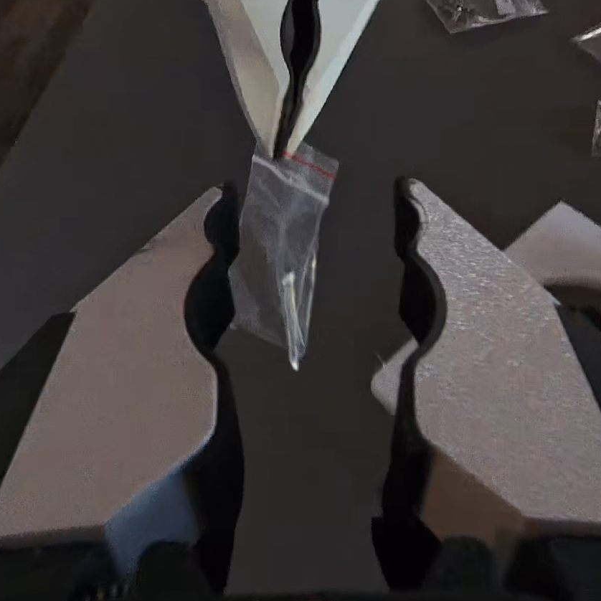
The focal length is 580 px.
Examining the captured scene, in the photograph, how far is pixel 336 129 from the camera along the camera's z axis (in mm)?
282

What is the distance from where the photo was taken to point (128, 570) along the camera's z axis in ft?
0.230

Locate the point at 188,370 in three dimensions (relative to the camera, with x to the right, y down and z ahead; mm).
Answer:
(-15, 9, 85)

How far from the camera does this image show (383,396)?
0.214 meters

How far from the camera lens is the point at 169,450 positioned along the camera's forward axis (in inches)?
2.93

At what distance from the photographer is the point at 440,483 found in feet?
0.235

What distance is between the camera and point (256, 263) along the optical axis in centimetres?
19.2

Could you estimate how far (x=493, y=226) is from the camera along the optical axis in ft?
0.827

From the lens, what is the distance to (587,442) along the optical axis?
7.3 centimetres

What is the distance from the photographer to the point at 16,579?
6.3 centimetres
